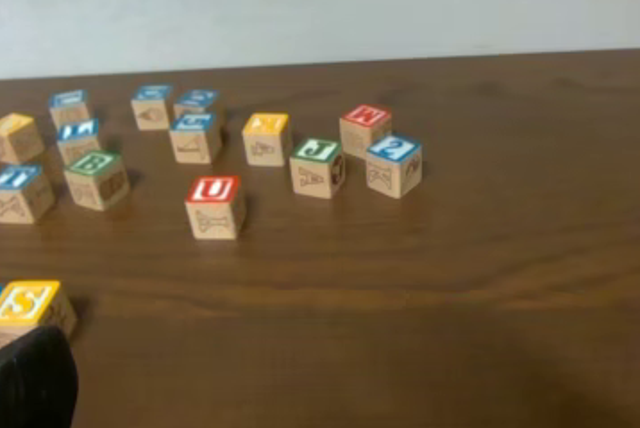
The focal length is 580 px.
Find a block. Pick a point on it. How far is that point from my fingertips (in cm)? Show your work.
Where the fingertips would meet: at (348, 364), depth ~ 9.5 cm
Block: at (20, 192), depth ~ 39.6 cm
Ahead = object depth - fingertip depth = 39.6 - 9.5 = 30.1 cm
Right of the fingertips ~ -22.6 cm
Down from the fingertips ~ -0.6 cm
Total distance = sqrt(ahead**2 + right**2 + down**2) = sqrt(30.1**2 + (-22.6)**2 + (-0.6)**2) = 37.6 cm
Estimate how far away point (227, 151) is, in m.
0.48
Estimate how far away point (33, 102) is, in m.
0.59
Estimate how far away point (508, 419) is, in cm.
26.1
